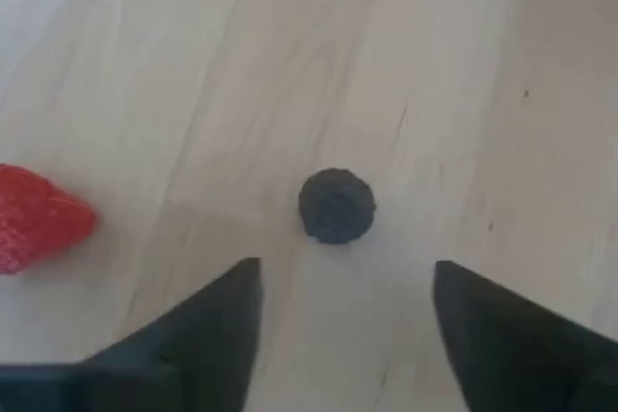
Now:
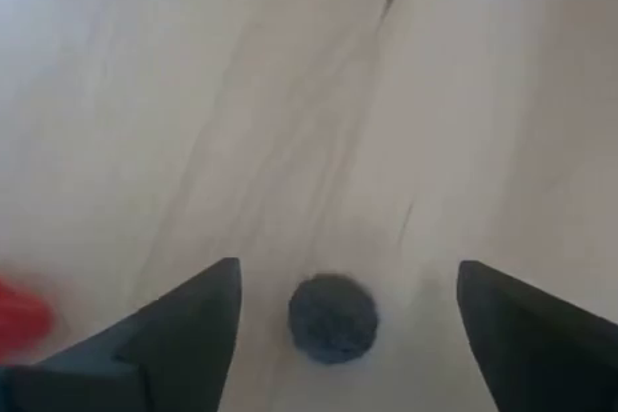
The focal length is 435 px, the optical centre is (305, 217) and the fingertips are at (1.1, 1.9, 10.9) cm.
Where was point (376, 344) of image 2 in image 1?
[374, 228]
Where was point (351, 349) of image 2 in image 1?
[352, 232]
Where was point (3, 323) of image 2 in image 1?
[60, 214]
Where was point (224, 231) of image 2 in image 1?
[239, 140]
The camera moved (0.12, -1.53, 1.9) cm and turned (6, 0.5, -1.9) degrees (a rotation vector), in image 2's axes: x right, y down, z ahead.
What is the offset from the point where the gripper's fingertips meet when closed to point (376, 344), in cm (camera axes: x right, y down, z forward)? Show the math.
In image 1: (374, 228)
Lens distortion: small
With the camera's turn undone = (374, 228) rotated by (-6, -0.5, 1.9) degrees = (370, 276)
Parallax in y = 276 - 344 = -68 px
Pixels from centre = 276 - 217 = 59 px
Depth = (focal length * move down - pixels from centre * move ahead) / parallax = (435 * (-1.53) - 59 * 1.9) / (-68) = (-665.55 - 112.1) / (-68) = -777.65 / (-68) = 11.4 cm
Right of the camera = (x - centre x) * depth / focal length = (376 - 305) * 11.4 / 435 = 1.9 cm
Down from the camera = (y - centre y) * depth / focal length = (344 - 217) * 11.4 / 435 = 3.3 cm
Offset = (right, down, depth) - fingertips = (1.9, 3.3, 11.4) - (1.1, 1.9, 10.9) = (0.8, 1.4, 0.5) cm
If I closed now, would that point be between the fingertips? maybe
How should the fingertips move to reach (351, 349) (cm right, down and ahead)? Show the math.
In image 1: (352, 232)
Lens distortion: small
With the camera's turn undone = (352, 232) rotated by (-6, -0.5, 1.9) degrees = (347, 279)
Parallax in y = 279 - 349 = -70 px
Pixels from centre = 279 - 217 = 62 px
Depth = (focal length * move down - pixels from centre * move ahead) / parallax = (435 * (-1.53) - 62 * 1.9) / (-70) = (-665.55 - 117.8) / (-70) = -783.35 / (-70) = 11.2 cm
Right of the camera = (x - centre x) * depth / focal length = (351 - 305) * 11.2 / 435 = 1.2 cm
Down from the camera = (y - centre y) * depth / focal length = (349 - 217) * 11.2 / 435 = 3.4 cm
Offset = (right, down, depth) - fingertips = (1.2, 3.4, 11.2) - (1.1, 1.9, 10.9) = (0.1, 1.5, 0.3) cm
If I closed now, would that point be between the fingertips? maybe
